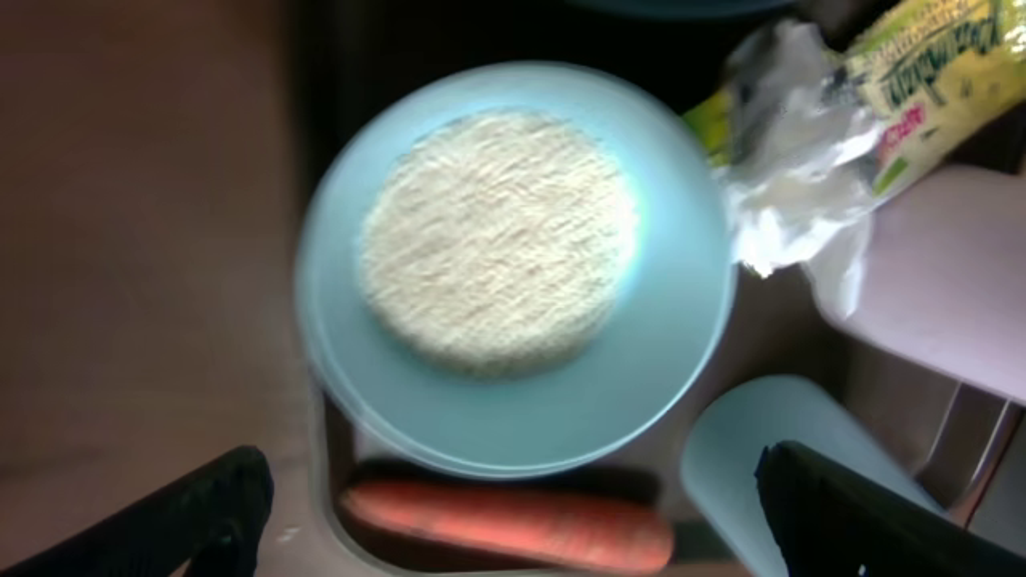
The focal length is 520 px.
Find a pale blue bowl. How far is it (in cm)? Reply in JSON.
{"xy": [525, 427], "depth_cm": 17.3}
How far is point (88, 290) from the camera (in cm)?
17.4
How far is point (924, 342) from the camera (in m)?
0.170
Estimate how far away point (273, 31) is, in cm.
15.5
